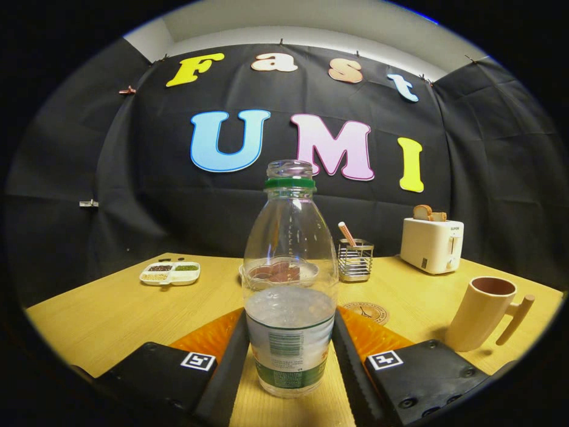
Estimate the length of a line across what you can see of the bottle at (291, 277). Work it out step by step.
Real span ~ 5.7 cm
Opposite edges: (242, 284), (337, 272)
Apparent span = sqrt((337 - 242)**2 + (284 - 272)**2) = 96 px
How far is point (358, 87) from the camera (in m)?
0.711
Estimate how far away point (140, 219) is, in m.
0.601
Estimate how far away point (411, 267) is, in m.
0.526
